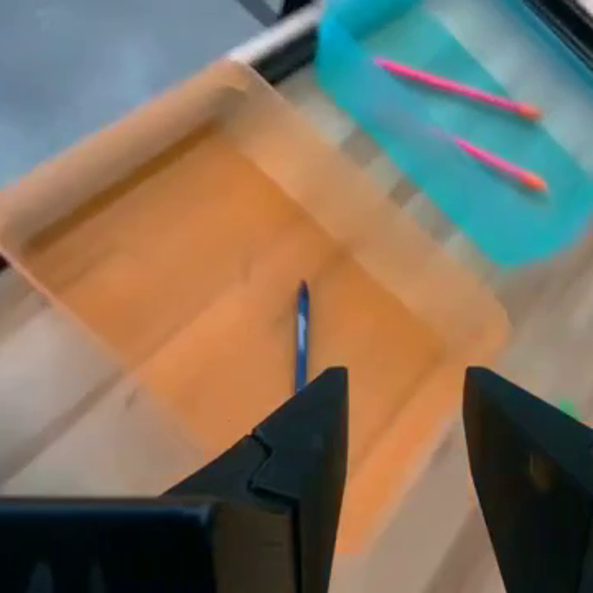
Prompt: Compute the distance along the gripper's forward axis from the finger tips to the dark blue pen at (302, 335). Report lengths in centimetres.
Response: 23.8

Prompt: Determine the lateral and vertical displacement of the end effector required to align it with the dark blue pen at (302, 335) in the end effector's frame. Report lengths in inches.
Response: 2.1 left, then 3.6 down

